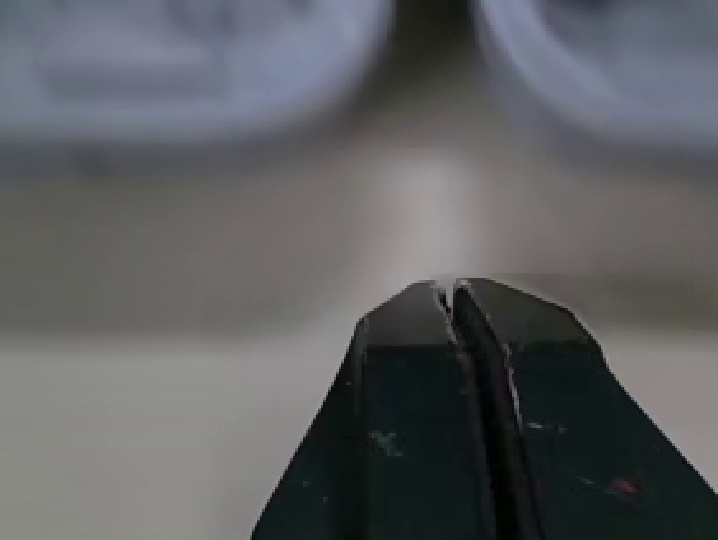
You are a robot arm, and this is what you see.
Q: Find the depth of point (505, 296).
[A] 0.012 m [B] 0.048 m [C] 0.024 m [D] 0.095 m
A: [D]
Q: How far into the scene is point (210, 360), counting from the camera?
[A] 0.306 m [B] 0.097 m [C] 0.546 m [D] 0.172 m
A: [B]
Q: Could you tell me how far apart point (184, 54) and point (324, 171) really are?
[A] 0.042 m [B] 0.022 m
A: [B]
Q: depth from camera for point (184, 54)
[A] 0.136 m [B] 0.033 m [C] 0.052 m [D] 0.084 m
A: [D]
Q: Give me the depth of point (324, 171).
[A] 0.102 m [B] 0.163 m
A: [A]
Q: How far from the camera would you say point (439, 146) is?
[A] 0.102 m [B] 0.419 m [C] 0.207 m
A: [A]
Q: Tell me how far into the scene point (240, 258) sits, measured from the camera.
[A] 0.099 m [B] 0.179 m
A: [A]
Q: Judging from the image, how far is point (344, 385) from point (240, 258)?
[A] 0.048 m [B] 0.022 m
A: [B]
